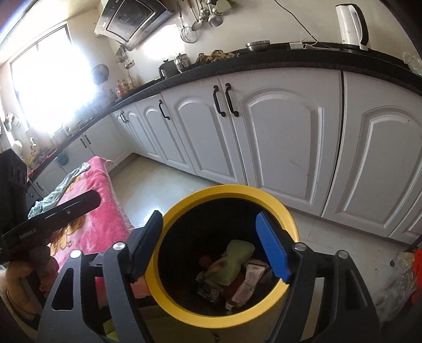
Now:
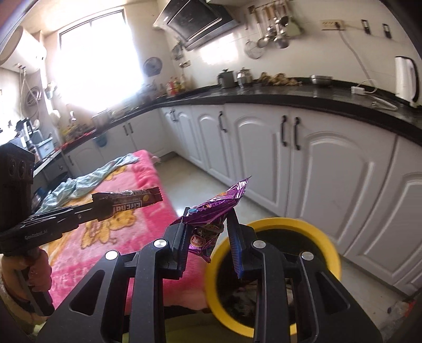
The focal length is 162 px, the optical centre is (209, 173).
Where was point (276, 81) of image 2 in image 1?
[212, 58]
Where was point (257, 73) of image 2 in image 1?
[195, 55]
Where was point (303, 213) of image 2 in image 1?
[263, 182]
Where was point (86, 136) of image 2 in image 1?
[49, 158]
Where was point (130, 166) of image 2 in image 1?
[83, 173]
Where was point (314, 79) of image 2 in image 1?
[250, 47]
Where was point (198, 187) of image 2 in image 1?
[160, 182]
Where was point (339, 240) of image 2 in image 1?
[311, 201]
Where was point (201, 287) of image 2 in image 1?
hidden
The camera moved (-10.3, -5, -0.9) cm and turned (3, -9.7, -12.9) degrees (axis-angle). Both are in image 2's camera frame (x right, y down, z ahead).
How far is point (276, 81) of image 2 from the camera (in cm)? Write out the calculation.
Same point in image 1: (212, 58)
Lens distortion: too large to triangulate
Depth: about 81.6 cm
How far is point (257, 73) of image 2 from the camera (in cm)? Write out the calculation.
Same point in image 1: (195, 55)
Lens distortion: too large to triangulate
Depth: about 107.1 cm
